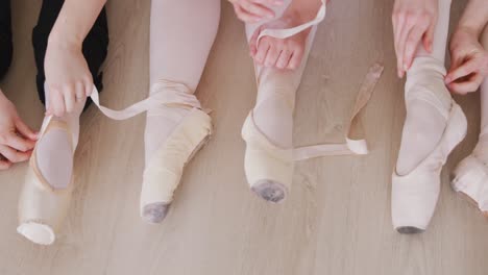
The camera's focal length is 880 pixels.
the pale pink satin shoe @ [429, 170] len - 0.8 feet.
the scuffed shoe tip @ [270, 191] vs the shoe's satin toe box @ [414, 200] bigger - The shoe's satin toe box.
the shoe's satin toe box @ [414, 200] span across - 0.2 feet.
